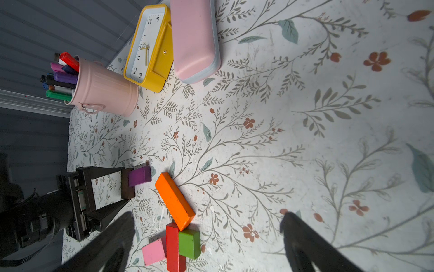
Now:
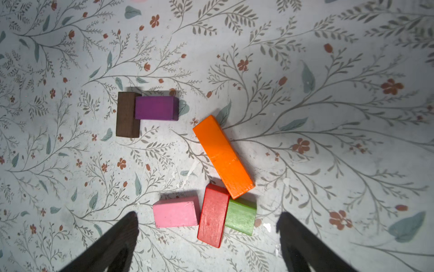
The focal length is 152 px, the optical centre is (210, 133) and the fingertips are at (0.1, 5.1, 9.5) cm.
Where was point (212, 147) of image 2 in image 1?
[165, 194]
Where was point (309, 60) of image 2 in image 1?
[204, 121]
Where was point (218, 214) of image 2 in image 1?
[174, 246]
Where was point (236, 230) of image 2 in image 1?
[190, 258]
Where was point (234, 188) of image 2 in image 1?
[179, 222]
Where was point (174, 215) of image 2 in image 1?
[153, 253]
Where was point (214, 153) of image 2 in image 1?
[166, 198]
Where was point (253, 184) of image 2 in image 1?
[191, 216]
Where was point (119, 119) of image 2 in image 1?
[122, 189]
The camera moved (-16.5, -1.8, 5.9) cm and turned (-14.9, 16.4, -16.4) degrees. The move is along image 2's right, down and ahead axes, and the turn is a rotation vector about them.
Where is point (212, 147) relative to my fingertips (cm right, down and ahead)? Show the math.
Same point in image 1: (165, 194)
Lens distortion: small
With the camera's turn undone = (165, 194) rotated by (14.9, -16.4, 16.4) degrees = (105, 135)
Parallax in x = 105 - 212 = -107 px
Pixels from centre = 105 - 210 = -105 px
Depth = (focal length × move right - pixels from centre × move ahead) / parallax = (152 × (-16.5) - (-105) × 5.9) / (-107) = (-2508 - (-619.5)) / (-107) = -1888.5 / (-107) = 17.6 cm
Right of the camera = (x - centre x) × depth / focal length = (212 - 210) × 17.6 / 152 = 0.2 cm
Down from the camera = (y - centre y) × depth / focal length = (147 - 133) × 17.6 / 152 = 1.6 cm
From the fingertips = (right, down, depth) - fingertips = (0.2, 1.6, 17.6) - (0.1, 5.1, 9.5) = (0.1, -3.5, 8.1) cm
Between the fingers? no
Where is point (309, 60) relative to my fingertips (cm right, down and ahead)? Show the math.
Same point in image 1: (204, 121)
Lens distortion: small
With the camera's turn undone = (204, 121) rotated by (14.9, -16.4, 16.4) degrees = (168, 70)
Parallax in x = 168 - 309 = -141 px
Pixels from centre = 168 - 210 = -42 px
Depth = (focal length × move right - pixels from centre × move ahead) / parallax = (152 × (-16.5) - (-42) × 5.9) / (-141) = (-2508 - (-247.8)) / (-141) = -2260.2 / (-141) = 16.0 cm
Right of the camera ≈ 10.5 cm
Down from the camera ≈ -7.1 cm
From the fingertips = (right, down, depth) - fingertips = (10.5, -7.1, 16.0) - (0.1, 5.1, 9.5) = (10.4, -12.2, 6.5) cm
Between the fingers? no
